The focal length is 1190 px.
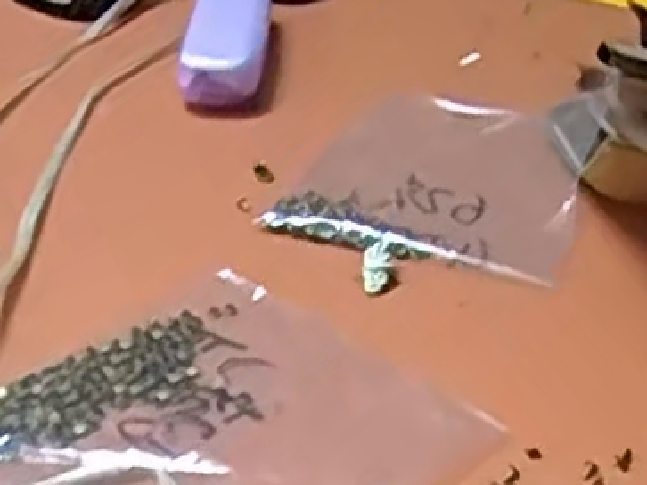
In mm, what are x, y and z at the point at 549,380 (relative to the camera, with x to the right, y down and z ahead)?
(87, 53, 455)

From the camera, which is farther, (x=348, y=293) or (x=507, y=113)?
(x=507, y=113)

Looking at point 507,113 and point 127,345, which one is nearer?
point 127,345

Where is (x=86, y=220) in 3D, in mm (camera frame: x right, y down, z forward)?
(-110, -10, 561)

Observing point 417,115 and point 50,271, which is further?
point 417,115

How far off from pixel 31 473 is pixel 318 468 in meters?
0.10

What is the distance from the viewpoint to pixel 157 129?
63.9cm

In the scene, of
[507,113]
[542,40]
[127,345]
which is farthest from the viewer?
[542,40]

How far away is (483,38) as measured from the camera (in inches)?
29.21

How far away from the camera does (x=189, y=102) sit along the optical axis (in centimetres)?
65.5

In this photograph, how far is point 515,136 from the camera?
0.62 m

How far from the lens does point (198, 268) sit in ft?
1.74

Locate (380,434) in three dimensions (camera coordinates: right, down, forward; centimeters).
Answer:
(2.1, 7.0, 43.4)

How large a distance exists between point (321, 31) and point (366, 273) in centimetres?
27.7

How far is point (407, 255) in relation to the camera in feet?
1.76

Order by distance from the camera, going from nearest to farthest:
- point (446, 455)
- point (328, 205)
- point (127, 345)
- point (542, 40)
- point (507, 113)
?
point (446, 455)
point (127, 345)
point (328, 205)
point (507, 113)
point (542, 40)

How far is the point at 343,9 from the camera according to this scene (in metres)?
0.78

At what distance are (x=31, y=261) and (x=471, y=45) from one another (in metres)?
0.33

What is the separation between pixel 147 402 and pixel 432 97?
285 millimetres

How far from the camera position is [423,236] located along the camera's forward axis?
0.55 m

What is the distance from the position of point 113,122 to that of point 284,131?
9.1 centimetres

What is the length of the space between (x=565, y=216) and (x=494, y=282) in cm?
6.2

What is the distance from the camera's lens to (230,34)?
2.220 ft
